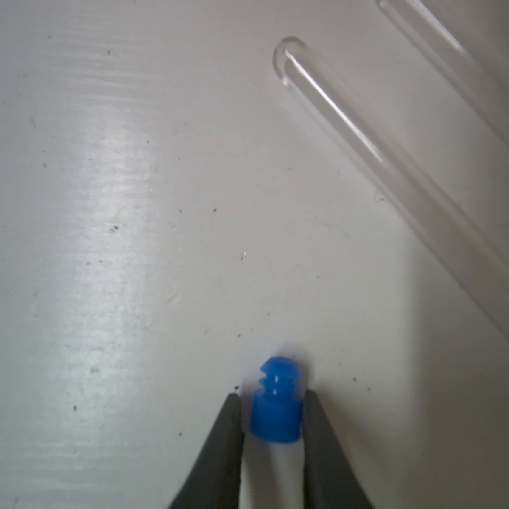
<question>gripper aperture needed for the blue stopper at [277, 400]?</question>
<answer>16 mm</answer>
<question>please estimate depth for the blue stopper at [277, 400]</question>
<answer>90 mm</answer>
